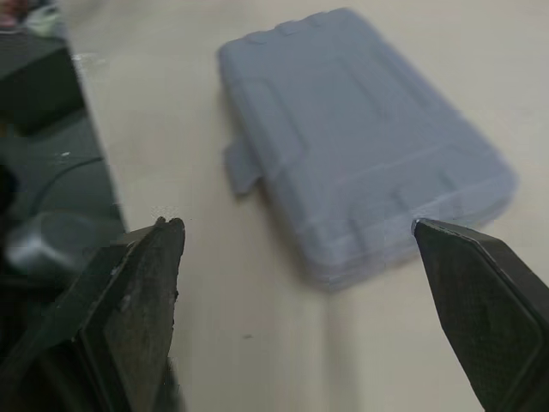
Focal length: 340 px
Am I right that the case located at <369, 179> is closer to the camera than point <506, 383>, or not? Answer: no
